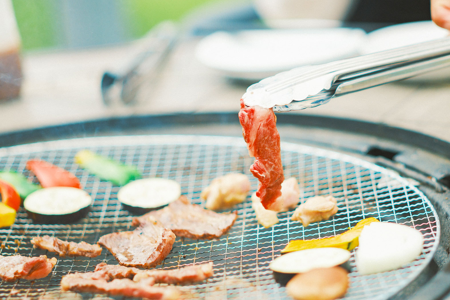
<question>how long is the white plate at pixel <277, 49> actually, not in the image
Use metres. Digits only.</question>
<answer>0.203</answer>
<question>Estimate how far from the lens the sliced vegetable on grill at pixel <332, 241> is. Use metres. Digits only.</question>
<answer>0.417</answer>
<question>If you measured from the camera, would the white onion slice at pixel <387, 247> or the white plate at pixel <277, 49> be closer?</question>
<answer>white onion slice</answer>
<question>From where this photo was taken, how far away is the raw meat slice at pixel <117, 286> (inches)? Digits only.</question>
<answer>14.9</answer>
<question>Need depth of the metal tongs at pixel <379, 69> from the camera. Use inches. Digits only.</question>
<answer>16.5</answer>
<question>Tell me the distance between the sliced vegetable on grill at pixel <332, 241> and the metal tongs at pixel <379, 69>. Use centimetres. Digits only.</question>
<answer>11.9</answer>
